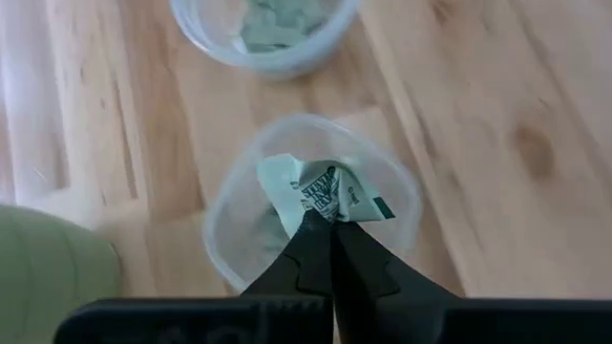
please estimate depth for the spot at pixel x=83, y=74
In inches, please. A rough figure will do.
10 inches.
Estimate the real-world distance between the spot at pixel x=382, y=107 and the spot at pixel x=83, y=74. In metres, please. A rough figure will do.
0.22 metres.
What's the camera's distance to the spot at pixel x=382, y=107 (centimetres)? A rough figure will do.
22 centimetres.
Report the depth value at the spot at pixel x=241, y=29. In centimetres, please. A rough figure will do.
22 centimetres.
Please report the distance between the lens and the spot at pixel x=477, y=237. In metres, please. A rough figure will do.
0.20 metres.
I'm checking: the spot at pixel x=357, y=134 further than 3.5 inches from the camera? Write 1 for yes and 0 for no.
1
